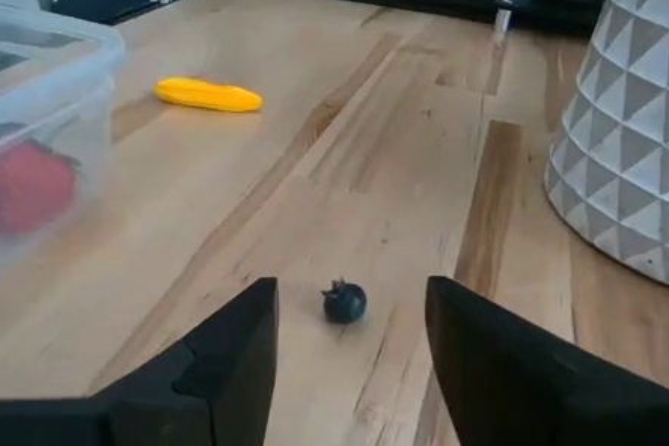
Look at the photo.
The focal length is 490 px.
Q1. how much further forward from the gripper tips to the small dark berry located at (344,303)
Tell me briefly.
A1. Around 0.050 m to go.

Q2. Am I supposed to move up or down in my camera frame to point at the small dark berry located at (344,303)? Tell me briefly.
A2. Down in the wrist-cam view.

